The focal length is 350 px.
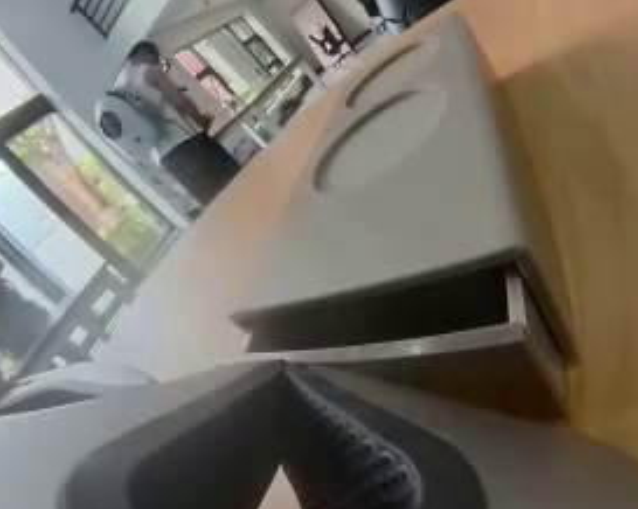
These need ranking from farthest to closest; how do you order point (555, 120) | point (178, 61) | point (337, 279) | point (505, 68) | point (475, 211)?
1. point (178, 61)
2. point (505, 68)
3. point (555, 120)
4. point (337, 279)
5. point (475, 211)

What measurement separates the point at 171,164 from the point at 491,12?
2.218 m

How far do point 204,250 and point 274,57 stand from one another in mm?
9167

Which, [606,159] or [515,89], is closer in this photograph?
[606,159]

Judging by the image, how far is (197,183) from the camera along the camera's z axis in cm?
229.8

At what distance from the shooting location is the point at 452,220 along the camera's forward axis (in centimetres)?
11.4

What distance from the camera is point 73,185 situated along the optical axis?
4.279 meters

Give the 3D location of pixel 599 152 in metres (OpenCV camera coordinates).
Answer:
(0.153, -0.047, 0.159)

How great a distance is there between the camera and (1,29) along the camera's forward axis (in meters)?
3.260

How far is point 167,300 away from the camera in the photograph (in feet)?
1.647

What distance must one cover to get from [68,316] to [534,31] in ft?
5.153

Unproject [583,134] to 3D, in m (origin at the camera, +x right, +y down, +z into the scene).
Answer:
(0.157, -0.063, 0.175)

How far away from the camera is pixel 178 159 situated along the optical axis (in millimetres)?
2181

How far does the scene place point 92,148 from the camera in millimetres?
4549

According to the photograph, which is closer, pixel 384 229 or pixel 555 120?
pixel 384 229

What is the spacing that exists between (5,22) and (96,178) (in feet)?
9.466

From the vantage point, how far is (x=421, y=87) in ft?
0.595

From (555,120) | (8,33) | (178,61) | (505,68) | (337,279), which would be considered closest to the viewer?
(337,279)

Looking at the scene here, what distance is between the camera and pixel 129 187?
494.5 centimetres

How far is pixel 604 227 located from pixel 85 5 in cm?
692.3

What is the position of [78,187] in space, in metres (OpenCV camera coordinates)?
(-3.439, -0.832, 4.326)

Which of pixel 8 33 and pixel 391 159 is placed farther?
pixel 8 33

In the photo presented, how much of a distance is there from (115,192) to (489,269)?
5668 millimetres
